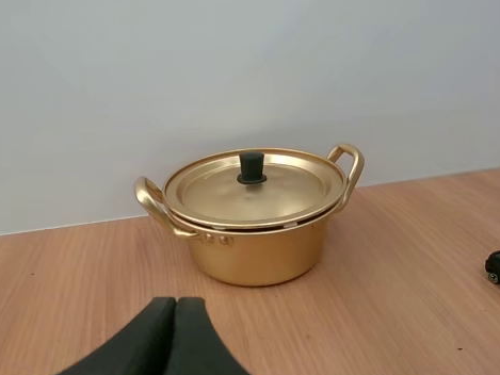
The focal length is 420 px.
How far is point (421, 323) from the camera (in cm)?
31.5
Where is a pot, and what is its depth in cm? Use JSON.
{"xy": [252, 211], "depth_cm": 34.4}
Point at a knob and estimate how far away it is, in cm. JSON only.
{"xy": [252, 161], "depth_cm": 37.5}
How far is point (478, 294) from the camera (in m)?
0.34
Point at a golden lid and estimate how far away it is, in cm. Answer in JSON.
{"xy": [263, 188], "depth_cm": 37.5}
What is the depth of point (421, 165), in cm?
53.5
